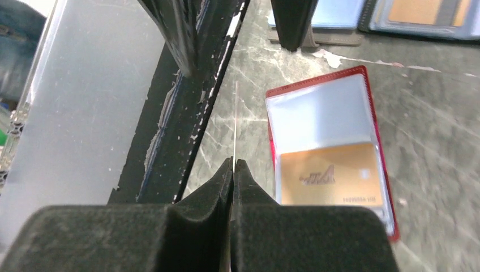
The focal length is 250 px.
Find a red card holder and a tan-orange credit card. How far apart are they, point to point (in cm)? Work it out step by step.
Red card holder: pixel (342, 73), depth ≈ 24.0 cm
Tan-orange credit card: pixel (330, 175), depth ≈ 22.0 cm
Gap in the image plane ≈ 9.8 cm
Depth gap = 24.0 - 22.0 = 2.0 cm
Distance = sqrt(gap in the image plane^2 + depth gap^2) = sqrt(9.8^2 + 2.0^2) = 10.0 cm
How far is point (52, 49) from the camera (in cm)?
56.1
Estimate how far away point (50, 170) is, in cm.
48.2
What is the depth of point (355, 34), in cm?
24.1
